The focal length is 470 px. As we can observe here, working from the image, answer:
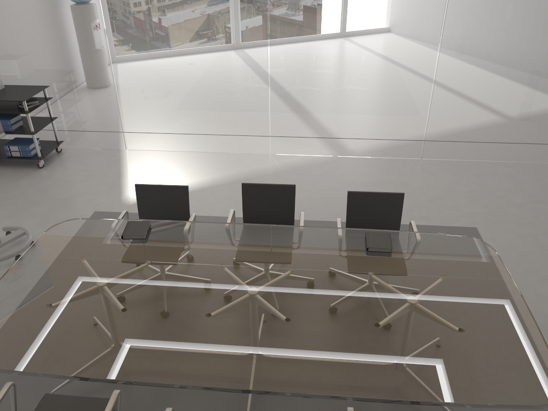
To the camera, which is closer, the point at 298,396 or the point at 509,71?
the point at 298,396

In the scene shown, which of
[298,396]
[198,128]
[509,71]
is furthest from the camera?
[198,128]

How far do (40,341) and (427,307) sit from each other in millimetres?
2039

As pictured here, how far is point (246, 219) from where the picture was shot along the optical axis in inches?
149

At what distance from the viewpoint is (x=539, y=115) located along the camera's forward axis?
5468mm

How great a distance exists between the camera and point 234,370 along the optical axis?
88.6 inches

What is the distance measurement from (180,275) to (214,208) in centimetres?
210

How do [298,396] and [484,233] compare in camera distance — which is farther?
[484,233]

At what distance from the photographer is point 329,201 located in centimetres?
501

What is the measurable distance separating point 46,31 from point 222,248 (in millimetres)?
4035

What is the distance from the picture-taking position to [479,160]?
581 centimetres

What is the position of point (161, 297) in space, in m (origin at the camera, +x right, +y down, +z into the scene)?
(-0.64, 0.52, 2.69)

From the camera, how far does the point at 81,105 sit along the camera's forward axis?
5920 mm

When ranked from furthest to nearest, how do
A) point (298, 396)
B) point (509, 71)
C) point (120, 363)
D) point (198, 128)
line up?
point (198, 128) > point (509, 71) > point (120, 363) > point (298, 396)

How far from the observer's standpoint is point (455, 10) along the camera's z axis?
196 inches

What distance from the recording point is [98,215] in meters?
4.79

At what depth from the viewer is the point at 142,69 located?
18.4 feet

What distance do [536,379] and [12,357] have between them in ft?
8.19

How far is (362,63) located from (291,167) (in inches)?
56.3

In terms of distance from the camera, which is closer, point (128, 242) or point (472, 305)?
point (472, 305)

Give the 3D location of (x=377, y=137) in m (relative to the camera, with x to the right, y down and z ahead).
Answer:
(1.25, -0.83, 5.78)

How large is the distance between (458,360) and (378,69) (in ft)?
12.6

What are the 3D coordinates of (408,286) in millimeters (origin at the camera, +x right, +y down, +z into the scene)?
(777, 470, 2750)
